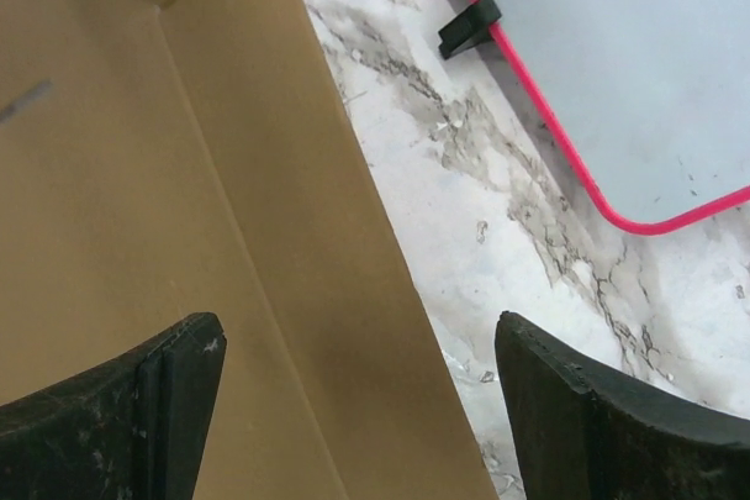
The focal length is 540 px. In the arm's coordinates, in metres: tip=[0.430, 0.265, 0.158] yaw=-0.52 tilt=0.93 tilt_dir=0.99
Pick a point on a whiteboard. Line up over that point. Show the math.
Whiteboard: at (708, 61)
Going straight down, the gripper lands at: (353, 316)
Gap right in the image ≈ 0.146 m
Gap up in the image ≈ 0.100 m
Image right, in the arm's axes = (cos(yaw), sin(yaw)) = (cos(-0.52), sin(-0.52)) = (0.868, -0.497)
Image up, in the arm's axes = (-sin(yaw), cos(yaw)) = (0.497, 0.868)
Move = gap right × image right + gap up × image up = 0.146 × (0.868, -0.497) + 0.100 × (0.497, 0.868) = (0.176, 0.014) m
Target = tip + move = (0.430, 0.265) + (0.176, 0.014) = (0.606, 0.279) m
Length of the move = √(0.176² + 0.014²) = 0.177 m
Already lined up (within 0.02 m)? 0.177 ≥ 0.02, so no
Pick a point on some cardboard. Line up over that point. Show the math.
Cardboard: at (138, 201)
Going straight down, the gripper lands at: (353, 316)
Gap right in the image ≈ -0.083 m
Gap up in the image ≈ 0.045 m
Image right, in the arm's axes = (cos(yaw), sin(yaw)) = (cos(-0.52), sin(-0.52)) = (0.868, -0.497)
Image up, in the arm's axes = (-sin(yaw), cos(yaw)) = (0.497, 0.868)
Move = gap right × image right + gap up × image up = -0.083 × (0.868, -0.497) + 0.045 × (0.497, 0.868) = (-0.050, 0.080) m
Target = tip + move = (0.430, 0.265) + (-0.050, 0.080) = (0.380, 0.345) m
Length of the move = √((-0.050)² + 0.080²) = 0.094 m
Already lined up (within 0.02 m)? 0.094 ≥ 0.02, so no
